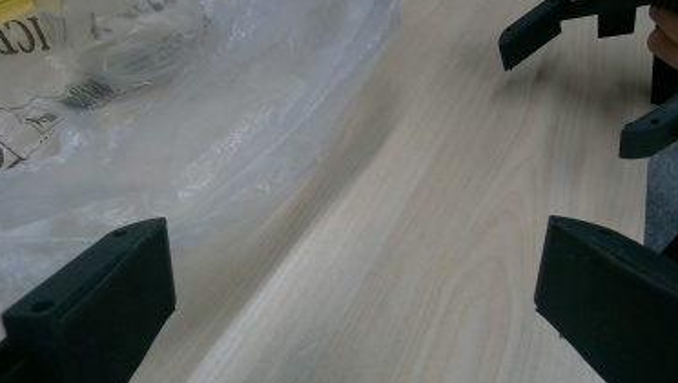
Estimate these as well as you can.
**Question:** Which one is less deep in the scene, the surface at (6, 110) or the surface at (236, 64)?
**Answer:** The surface at (6, 110).

**Question:** Which of the surface at (416, 161) and the surface at (562, 323) is at the greater distance from the camera?
**Answer:** The surface at (416, 161).

**Question:** From this vantage point, how far off is the surface at (164, 201)?
**Answer:** Approximately 12.8 cm.

**Question:** Tell me if the surface at (549, 285) is beyond 20 cm from the camera. True or false?
**Answer:** False.

